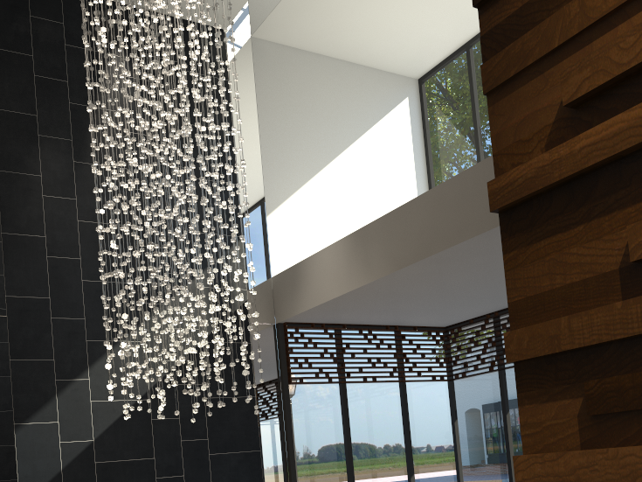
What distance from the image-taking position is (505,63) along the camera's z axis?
3.99 feet

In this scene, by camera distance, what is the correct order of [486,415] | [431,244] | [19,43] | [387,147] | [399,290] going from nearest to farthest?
1. [431,244]
2. [399,290]
3. [19,43]
4. [486,415]
5. [387,147]

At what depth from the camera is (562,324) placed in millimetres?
1044

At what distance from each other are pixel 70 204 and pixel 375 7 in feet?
12.3

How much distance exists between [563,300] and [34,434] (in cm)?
627

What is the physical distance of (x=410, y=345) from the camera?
29.0ft

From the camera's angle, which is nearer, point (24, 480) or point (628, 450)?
point (628, 450)

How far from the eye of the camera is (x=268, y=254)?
8.21m

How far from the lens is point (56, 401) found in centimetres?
662

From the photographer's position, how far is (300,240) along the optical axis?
27.8ft

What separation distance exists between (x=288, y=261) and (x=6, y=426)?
3.35m

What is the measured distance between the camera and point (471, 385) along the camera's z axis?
28.5 feet

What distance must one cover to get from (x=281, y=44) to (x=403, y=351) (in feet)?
12.0

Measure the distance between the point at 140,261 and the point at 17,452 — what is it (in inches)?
83.7

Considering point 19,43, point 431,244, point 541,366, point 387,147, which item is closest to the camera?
point 541,366

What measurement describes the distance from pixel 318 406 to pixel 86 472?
254 cm

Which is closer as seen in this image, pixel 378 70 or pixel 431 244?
pixel 431 244

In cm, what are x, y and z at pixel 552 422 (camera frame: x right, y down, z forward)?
(34, 26, 105)

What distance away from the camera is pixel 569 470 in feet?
3.25

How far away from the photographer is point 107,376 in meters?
6.92

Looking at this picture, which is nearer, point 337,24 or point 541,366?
point 541,366

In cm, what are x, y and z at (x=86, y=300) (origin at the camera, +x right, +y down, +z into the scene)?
(-216, 55, 705)

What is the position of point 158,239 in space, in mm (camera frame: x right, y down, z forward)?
(-1426, 2, 6857)
